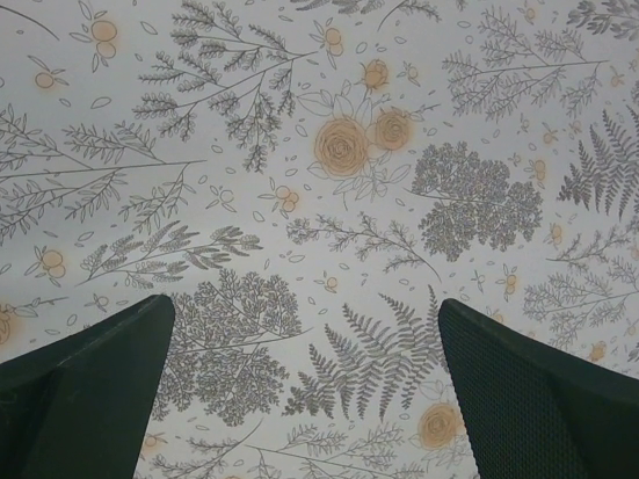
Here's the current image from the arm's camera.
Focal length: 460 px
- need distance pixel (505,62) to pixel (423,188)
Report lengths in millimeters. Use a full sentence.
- Taking depth into account, pixel (505,62) and pixel (423,188) are 119 mm apart.
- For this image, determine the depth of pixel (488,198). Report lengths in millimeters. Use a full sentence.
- From the lens, pixel (488,198) is about 362 mm away.
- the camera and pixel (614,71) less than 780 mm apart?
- yes
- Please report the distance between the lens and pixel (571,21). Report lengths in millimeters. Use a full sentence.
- The range from the camera to pixel (571,21) is 373 mm.
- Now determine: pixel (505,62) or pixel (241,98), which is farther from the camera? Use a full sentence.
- For pixel (505,62) versus pixel (241,98), the deeper object is pixel (505,62).
